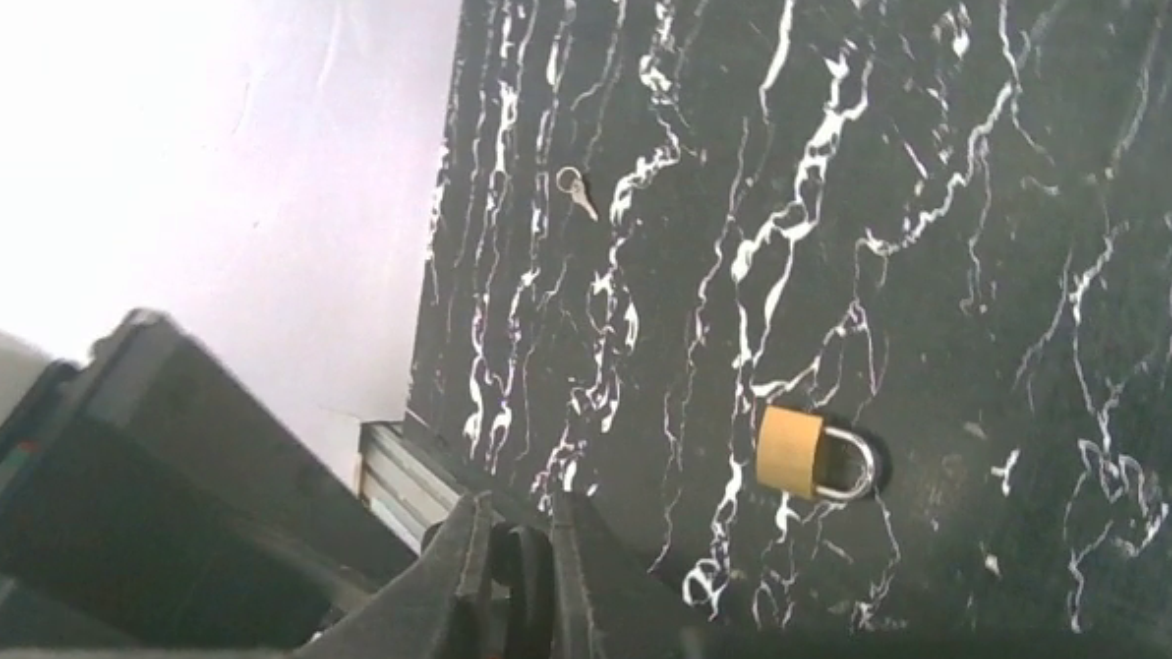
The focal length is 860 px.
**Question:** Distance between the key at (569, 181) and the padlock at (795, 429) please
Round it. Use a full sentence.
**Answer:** The real-world distance between the key at (569, 181) and the padlock at (795, 429) is approximately 24 cm.

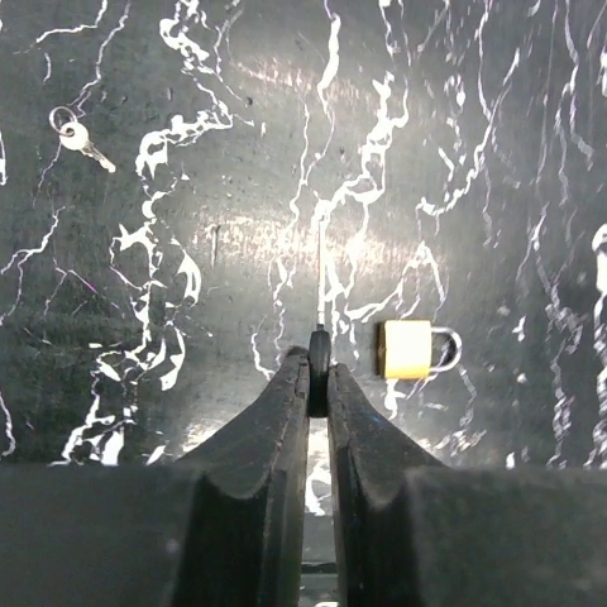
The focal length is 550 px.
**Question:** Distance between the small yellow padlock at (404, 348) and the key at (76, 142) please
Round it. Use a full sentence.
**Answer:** The real-world distance between the small yellow padlock at (404, 348) and the key at (76, 142) is approximately 22 cm.

